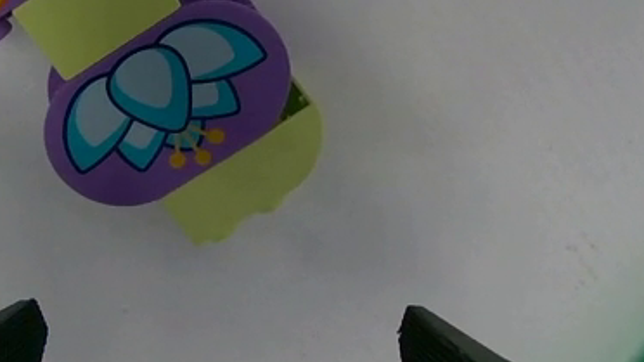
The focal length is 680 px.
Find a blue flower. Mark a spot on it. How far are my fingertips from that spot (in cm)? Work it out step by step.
Where the fingertips would meet: pixel (218, 313), depth ≈ 14.9 cm
Blue flower: pixel (153, 103), depth ≈ 16.0 cm
Forward = object depth - fingertip depth = 16.0 - 14.9 = 1.1 cm
Right of the fingertips ≈ -1.6 cm
Down from the fingertips ≈ -4.8 cm
Straight-line distance = sqrt(forward^2 + right^2 + down^2) = sqrt(1.1^2 + (-1.6)^2 + (-4.8)^2) = 5.2 cm
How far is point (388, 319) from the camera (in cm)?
26.0
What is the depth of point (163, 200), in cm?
17.5
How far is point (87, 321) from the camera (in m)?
0.23
